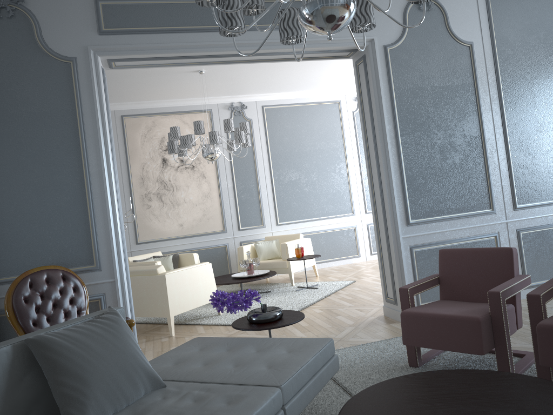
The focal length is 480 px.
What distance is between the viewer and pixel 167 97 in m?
6.74

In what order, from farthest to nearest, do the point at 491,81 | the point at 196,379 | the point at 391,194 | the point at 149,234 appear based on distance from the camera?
the point at 149,234 → the point at 491,81 → the point at 391,194 → the point at 196,379

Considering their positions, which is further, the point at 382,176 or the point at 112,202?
the point at 382,176

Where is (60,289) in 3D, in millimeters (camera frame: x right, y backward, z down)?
(-1323, -2936, 556)

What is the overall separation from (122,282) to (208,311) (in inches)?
77.6

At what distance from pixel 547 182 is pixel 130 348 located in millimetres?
3760

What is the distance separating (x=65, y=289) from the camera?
9.67 feet

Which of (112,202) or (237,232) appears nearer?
(112,202)

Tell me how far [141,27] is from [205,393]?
8.48 feet

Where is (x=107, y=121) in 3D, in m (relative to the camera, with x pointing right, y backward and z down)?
(-1.16, -3.28, -0.53)

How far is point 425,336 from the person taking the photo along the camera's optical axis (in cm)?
252

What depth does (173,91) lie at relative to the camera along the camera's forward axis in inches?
255

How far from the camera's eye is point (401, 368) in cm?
274

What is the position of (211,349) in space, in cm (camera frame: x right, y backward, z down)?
(-31, -231, 73)

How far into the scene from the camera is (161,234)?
6.84 m

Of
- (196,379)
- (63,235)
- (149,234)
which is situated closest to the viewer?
(196,379)

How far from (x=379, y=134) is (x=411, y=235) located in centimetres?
84

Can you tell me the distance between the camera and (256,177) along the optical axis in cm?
722

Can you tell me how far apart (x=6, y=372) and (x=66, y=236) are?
1731mm

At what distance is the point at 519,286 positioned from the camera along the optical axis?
2.53 m

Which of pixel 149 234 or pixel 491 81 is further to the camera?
pixel 149 234

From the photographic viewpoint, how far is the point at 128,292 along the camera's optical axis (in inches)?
130

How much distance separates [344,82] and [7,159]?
5123 millimetres
